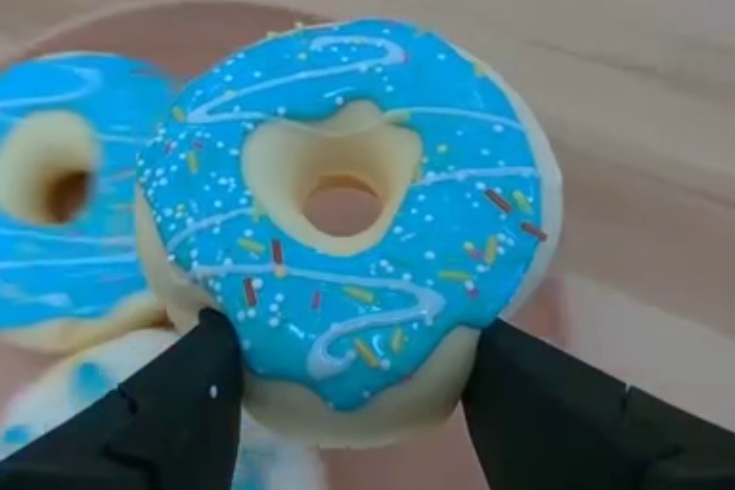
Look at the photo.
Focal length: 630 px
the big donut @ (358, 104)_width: 0.07 m
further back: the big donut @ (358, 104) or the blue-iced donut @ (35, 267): The blue-iced donut
